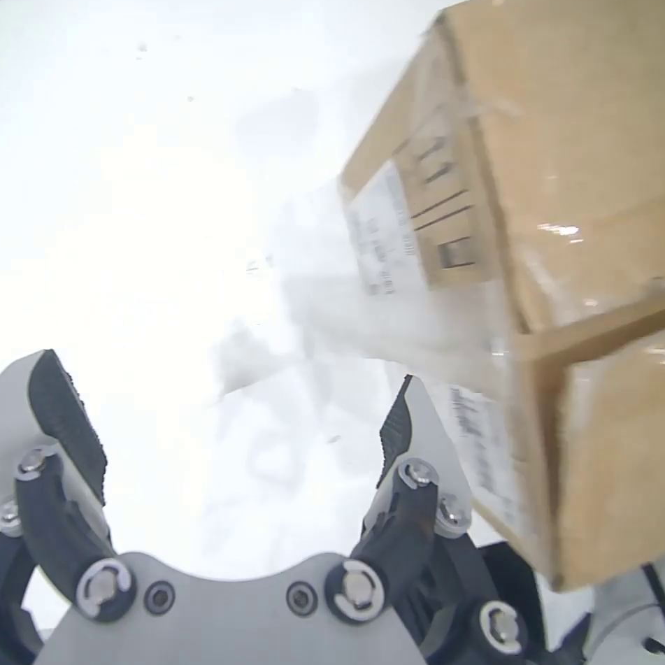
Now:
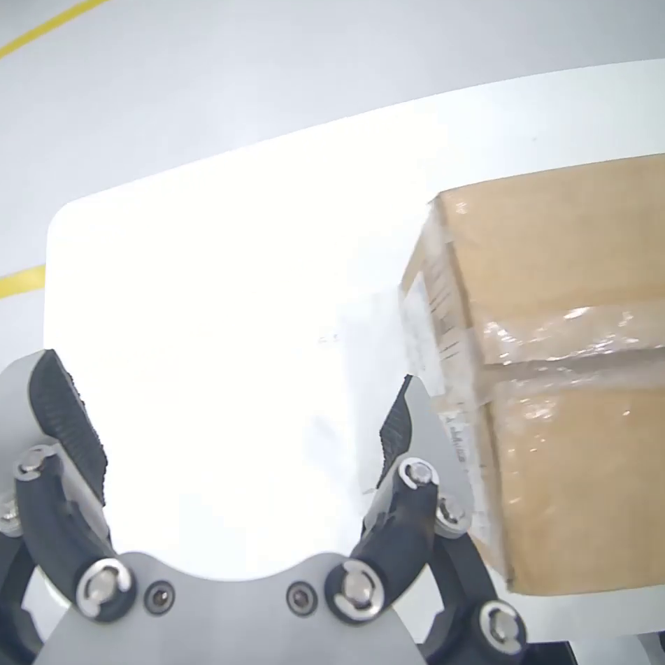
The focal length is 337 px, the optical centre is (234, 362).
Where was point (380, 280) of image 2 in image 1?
[314, 171]
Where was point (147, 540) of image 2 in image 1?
hidden
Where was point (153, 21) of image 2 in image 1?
out of view
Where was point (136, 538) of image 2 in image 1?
hidden
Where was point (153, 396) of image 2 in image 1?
hidden
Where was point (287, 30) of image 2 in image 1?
out of view
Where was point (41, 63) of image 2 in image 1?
out of view
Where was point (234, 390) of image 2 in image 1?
[149, 358]
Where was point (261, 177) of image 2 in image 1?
[111, 18]
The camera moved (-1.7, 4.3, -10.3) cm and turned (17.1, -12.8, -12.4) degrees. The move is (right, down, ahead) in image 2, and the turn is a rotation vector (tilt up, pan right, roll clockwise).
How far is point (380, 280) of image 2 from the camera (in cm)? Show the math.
In image 1: (314, 171)
Lens distortion: small
Without the rotation = (314, 171) rotated by (-17.1, 12.8, 12.4) degrees = (415, 305)
Disparity in x = 415 - 380 = 35 px
Pixels from centre = 415 - 234 = 181 px
Depth = (focal length × move right - pixels from centre × move ahead) / disparity = (337 × (-1.7) - 181 × (-10.3)) / 35 = (-572.9 - (-1864.3)) / 35 = 1291.4 / 35 = 36.9 cm
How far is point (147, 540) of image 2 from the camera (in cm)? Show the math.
In image 1: hidden, so can't triangulate
Depth ≈ 40.5 cm
